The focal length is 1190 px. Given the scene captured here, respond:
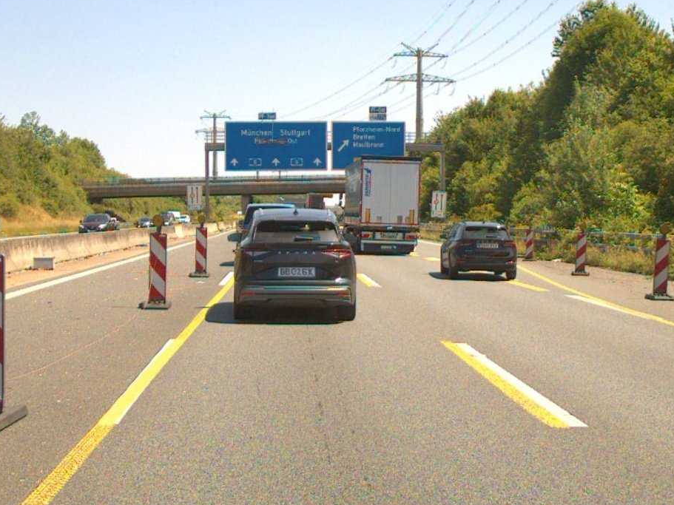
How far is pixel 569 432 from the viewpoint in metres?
8.58

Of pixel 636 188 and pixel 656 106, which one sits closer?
pixel 636 188

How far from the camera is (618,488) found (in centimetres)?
695

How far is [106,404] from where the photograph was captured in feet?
30.4

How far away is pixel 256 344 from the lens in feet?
47.5

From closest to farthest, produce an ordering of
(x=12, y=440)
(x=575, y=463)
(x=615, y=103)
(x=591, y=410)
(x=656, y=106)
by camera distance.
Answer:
(x=575, y=463) < (x=12, y=440) < (x=591, y=410) < (x=656, y=106) < (x=615, y=103)

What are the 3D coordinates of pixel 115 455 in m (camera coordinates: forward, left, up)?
(7.59, 1.39, -1.22)

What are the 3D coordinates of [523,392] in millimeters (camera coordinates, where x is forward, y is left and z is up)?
(10641, -1653, -1182)

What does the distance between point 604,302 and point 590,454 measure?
15.3 m

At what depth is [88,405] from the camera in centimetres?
928

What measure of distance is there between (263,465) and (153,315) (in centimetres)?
1095

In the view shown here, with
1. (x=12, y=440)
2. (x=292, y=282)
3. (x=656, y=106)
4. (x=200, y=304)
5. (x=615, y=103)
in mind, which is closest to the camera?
(x=12, y=440)

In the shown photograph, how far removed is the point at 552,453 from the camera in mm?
7866

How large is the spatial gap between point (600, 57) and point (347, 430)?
6646 centimetres

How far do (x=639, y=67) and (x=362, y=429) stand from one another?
62.1 metres

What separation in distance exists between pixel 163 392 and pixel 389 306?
10.6m

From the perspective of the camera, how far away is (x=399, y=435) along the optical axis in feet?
27.6

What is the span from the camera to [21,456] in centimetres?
788

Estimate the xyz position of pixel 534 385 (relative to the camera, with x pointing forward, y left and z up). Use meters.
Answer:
(11.19, -1.84, -1.18)

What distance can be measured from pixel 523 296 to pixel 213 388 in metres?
14.1

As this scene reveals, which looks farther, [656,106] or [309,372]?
[656,106]

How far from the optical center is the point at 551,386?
11.1 m

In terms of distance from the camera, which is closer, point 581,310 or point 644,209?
point 581,310
